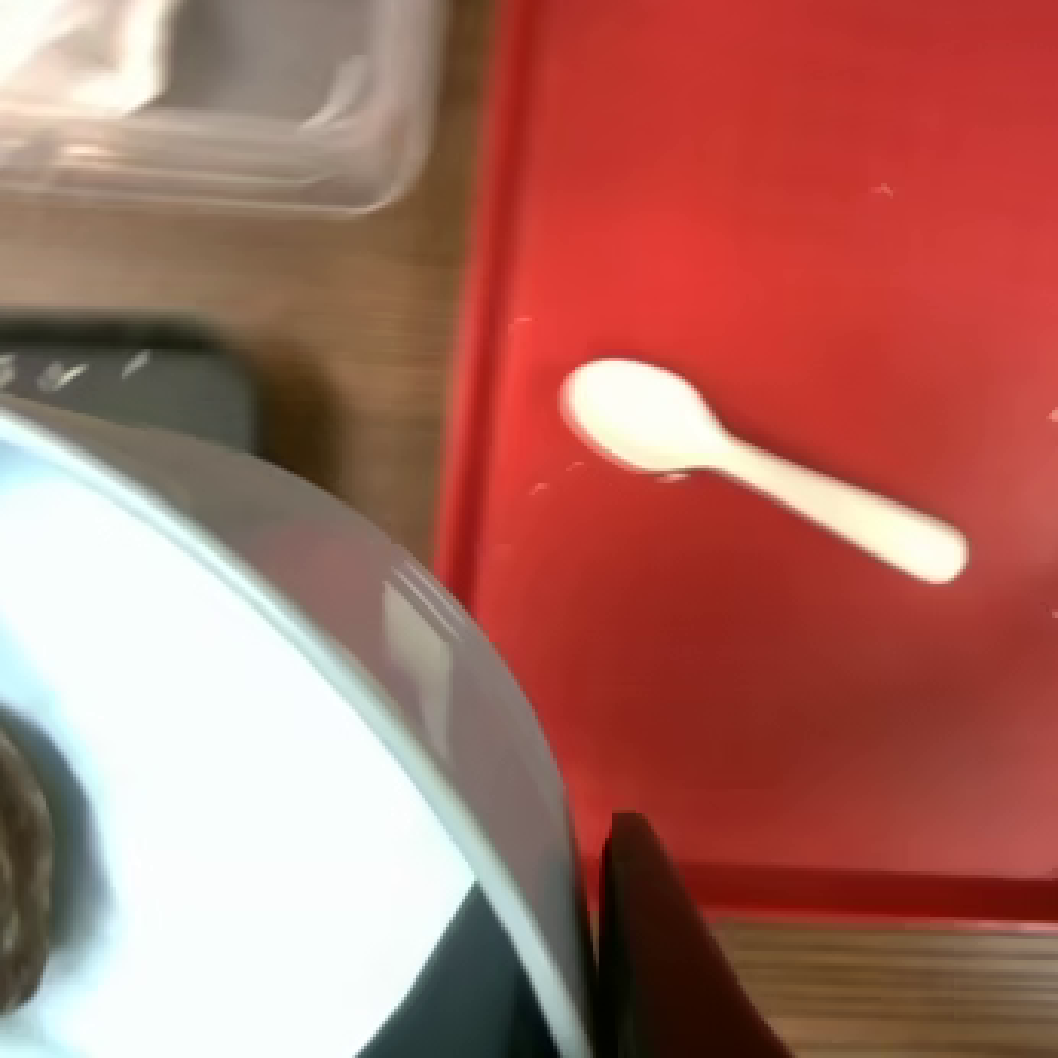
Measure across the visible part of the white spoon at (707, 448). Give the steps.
Actual span ~ 16.0 cm
Edges: (567, 379), (956, 573)
Apparent span = sqrt((956 - 567)**2 + (573 - 379)**2) = 435 px
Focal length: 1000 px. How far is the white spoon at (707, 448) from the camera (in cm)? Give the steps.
Depth = focal length * actual span / apparent span = 1000 * 16.0 / 435 = 36.8 cm
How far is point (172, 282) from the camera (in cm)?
31.9
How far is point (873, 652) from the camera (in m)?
0.367
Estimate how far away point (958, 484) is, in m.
0.362
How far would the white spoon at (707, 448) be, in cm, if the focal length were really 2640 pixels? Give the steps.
Depth = focal length * actual span / apparent span = 2640 * 16.0 / 435 = 97.1 cm
